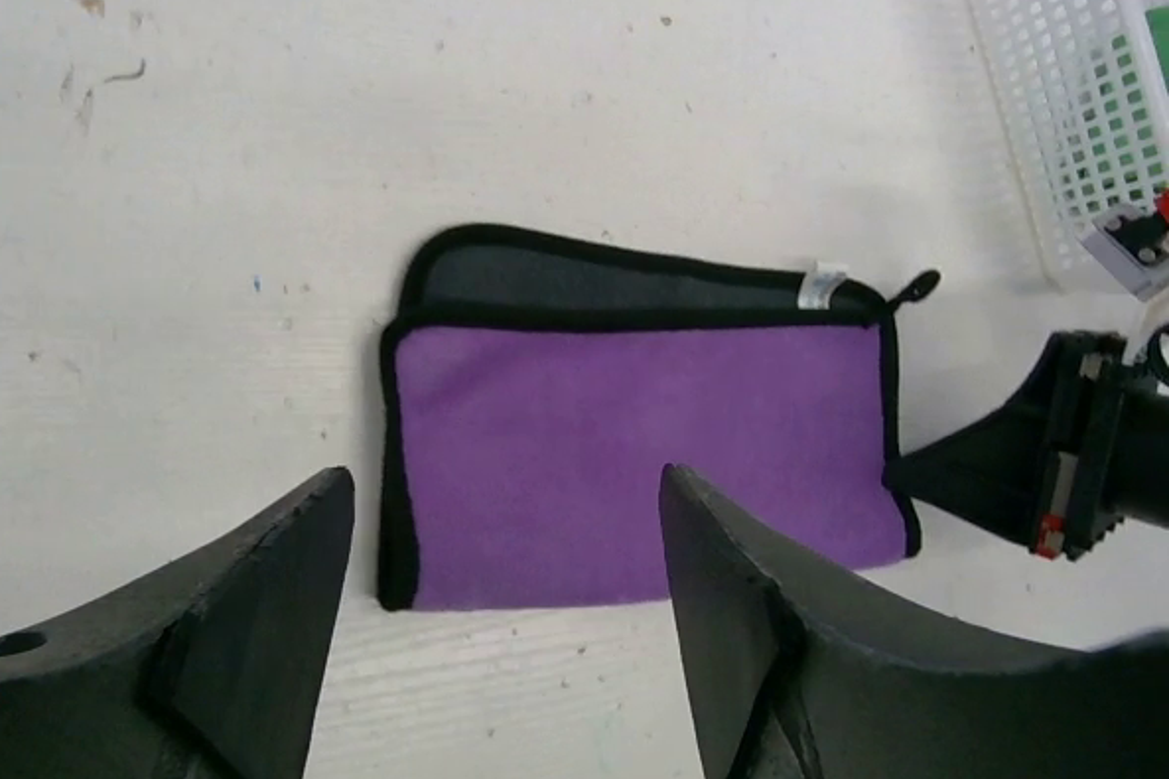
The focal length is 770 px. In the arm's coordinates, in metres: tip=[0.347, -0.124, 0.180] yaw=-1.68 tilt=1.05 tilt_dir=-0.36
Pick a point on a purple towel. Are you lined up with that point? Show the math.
Purple towel: at (541, 434)
Where the gripper would land if lowered vertically: (353, 470)
Error right in the picture ~ 0.080 m
Error up in the picture ~ 0.016 m
Picture right, in the arm's axes = (cos(yaw), sin(yaw)) = (cos(-1.68), sin(-1.68)) = (-0.109, -0.994)
Picture up, in the arm's axes = (-sin(yaw), cos(yaw)) = (0.994, -0.109)
Move = error right * picture right + error up * picture up = 0.080 * (-0.109, -0.994) + 0.016 * (0.994, -0.109) = (0.007, -0.081) m
Goal = tip + move = (0.347, -0.124) + (0.007, -0.081) = (0.354, -0.205) m
Distance to move = sqrt(0.007**2 + (-0.081)**2) = 0.081 m
Lined up (within 0.02 m)? 0.081 >= 0.02, so no
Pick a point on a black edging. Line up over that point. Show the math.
Black edging: at (401, 543)
Where the gripper would land if lowered vertically: (353, 470)
Error right in the picture ~ 0.020 m
Error up in the picture ~ -0.028 m
Picture right, in the arm's axes = (cos(yaw), sin(yaw)) = (cos(-1.68), sin(-1.68)) = (-0.109, -0.994)
Picture up, in the arm's axes = (-sin(yaw), cos(yaw)) = (0.994, -0.109)
Move = error right * picture right + error up * picture up = 0.020 * (-0.109, -0.994) + (-0.028) * (0.994, -0.109) = (-0.030, -0.017) m
Goal = tip + move = (0.347, -0.124) + (-0.030, -0.017) = (0.317, -0.141) m
Distance to move = sqrt((-0.030)**2 + (-0.017)**2) = 0.034 m
Lined up before the move (within 0.02 m)? 0.034 >= 0.02, so no
